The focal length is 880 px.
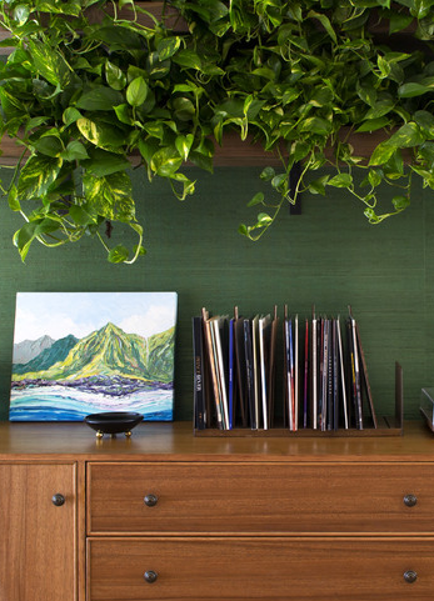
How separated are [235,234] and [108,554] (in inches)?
37.7

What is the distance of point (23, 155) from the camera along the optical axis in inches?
87.4

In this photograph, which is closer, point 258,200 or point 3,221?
point 258,200

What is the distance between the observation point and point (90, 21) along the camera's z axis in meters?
2.15

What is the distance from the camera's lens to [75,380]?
2611 mm

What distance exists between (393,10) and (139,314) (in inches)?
44.1

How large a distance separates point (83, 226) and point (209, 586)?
930mm

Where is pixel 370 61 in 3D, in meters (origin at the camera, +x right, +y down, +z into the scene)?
(0.37, -0.58, 2.06)

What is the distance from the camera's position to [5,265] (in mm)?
2680

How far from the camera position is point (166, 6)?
2132 millimetres

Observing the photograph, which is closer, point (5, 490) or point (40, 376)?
point (5, 490)

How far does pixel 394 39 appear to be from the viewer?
7.36ft

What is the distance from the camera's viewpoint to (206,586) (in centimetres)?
216

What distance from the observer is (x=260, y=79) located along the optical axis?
209 cm

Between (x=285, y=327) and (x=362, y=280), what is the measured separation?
35 centimetres

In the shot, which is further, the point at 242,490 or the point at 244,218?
the point at 244,218

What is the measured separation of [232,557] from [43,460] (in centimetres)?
51

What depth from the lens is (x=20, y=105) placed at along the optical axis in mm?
2139

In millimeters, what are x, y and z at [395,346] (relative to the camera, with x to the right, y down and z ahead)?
(530, 137, 2576)

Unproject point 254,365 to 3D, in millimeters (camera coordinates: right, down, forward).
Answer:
(102, 172, 2367)

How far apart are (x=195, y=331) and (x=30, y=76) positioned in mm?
773
